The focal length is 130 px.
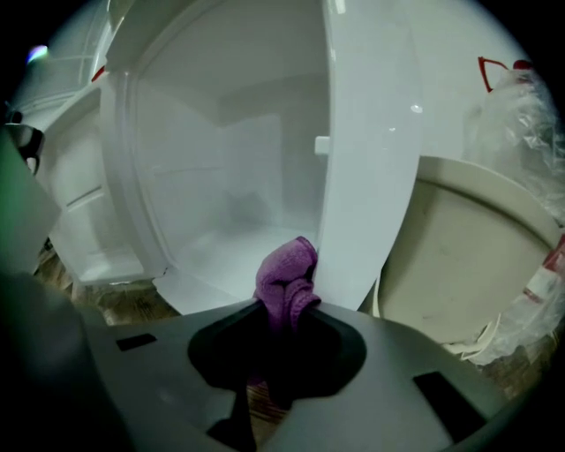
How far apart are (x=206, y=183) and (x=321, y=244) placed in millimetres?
248

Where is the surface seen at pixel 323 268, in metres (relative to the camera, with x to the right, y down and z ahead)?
(0.030, 0.030, 0.094)

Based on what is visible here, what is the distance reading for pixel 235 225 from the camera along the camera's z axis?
291 mm

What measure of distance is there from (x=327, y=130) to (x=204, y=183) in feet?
0.777

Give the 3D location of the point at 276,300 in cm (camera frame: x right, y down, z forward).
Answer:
(-0.4, 5.1, 8.7)

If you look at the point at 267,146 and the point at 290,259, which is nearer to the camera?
the point at 290,259

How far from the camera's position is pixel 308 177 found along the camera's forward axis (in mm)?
215

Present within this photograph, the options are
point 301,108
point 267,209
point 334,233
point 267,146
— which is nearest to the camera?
point 334,233

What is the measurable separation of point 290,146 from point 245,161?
88 mm

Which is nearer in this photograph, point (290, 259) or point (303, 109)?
point (290, 259)

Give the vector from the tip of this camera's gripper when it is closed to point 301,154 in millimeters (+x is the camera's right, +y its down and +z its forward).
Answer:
(37, -175, 95)

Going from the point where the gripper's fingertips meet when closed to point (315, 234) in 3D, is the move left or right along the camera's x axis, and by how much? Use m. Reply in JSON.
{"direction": "right", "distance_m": 0.071}

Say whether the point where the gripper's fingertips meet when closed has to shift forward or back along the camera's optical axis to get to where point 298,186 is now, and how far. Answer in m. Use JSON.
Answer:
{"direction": "forward", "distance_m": 0.121}

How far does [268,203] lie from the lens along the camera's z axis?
10.14 inches

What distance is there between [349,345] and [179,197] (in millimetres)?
280

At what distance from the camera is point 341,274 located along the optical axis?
0.094 metres

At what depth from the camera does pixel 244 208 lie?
0.278 m

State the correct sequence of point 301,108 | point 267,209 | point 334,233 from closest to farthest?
point 334,233
point 301,108
point 267,209

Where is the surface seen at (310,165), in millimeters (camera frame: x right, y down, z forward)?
(45, -105, 206)

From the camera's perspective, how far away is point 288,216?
0.260 meters

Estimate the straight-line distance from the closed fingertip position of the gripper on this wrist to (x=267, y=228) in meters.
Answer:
0.183

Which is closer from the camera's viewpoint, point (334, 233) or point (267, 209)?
point (334, 233)

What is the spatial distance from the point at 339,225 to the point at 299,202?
0.537ft

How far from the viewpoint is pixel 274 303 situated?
0.087 m

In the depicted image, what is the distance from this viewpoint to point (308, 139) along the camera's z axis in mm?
187

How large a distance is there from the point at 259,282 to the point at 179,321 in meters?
0.058

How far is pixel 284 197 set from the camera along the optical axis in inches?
9.58
